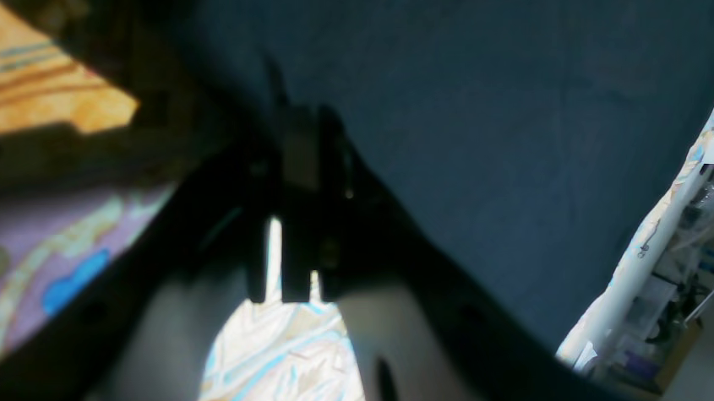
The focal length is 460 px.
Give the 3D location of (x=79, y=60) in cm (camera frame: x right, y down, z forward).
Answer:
(-5.1, -2.6, 7.8)

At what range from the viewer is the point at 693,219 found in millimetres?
1375

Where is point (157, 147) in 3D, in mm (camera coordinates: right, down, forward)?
(-45, -12, 97)

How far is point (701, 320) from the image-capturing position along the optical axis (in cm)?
162.4

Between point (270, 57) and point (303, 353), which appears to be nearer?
point (270, 57)

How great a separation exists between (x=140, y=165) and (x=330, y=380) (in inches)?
5.91

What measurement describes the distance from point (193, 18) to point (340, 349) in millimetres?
160

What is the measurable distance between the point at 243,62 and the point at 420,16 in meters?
0.068

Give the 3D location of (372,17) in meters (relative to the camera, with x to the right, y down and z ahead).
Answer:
(0.004, -0.051, 0.125)

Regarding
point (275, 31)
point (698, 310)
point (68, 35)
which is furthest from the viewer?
point (698, 310)

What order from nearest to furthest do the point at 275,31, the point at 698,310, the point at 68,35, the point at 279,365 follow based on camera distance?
1. the point at 68,35
2. the point at 275,31
3. the point at 279,365
4. the point at 698,310

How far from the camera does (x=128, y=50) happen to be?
0.084m

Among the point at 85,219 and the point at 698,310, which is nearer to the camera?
the point at 85,219

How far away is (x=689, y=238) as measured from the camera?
1.388 m

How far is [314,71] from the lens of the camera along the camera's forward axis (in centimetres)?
11.7

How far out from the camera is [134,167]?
0.095 meters

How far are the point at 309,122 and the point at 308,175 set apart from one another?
1.4cm

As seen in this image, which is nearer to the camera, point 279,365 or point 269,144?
point 269,144

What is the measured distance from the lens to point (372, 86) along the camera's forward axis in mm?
136

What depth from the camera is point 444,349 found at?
0.063 m

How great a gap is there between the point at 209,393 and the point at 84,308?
10.2cm

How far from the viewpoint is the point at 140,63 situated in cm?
8.6
